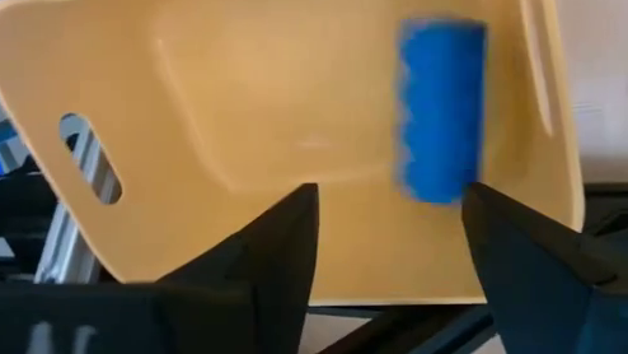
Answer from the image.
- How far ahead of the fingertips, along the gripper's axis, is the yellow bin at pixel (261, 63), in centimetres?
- around 11.4 cm
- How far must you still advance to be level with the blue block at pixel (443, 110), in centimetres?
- around 5.0 cm
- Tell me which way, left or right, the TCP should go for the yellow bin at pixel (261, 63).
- left
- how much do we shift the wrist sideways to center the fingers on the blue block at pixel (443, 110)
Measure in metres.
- right 0.023 m
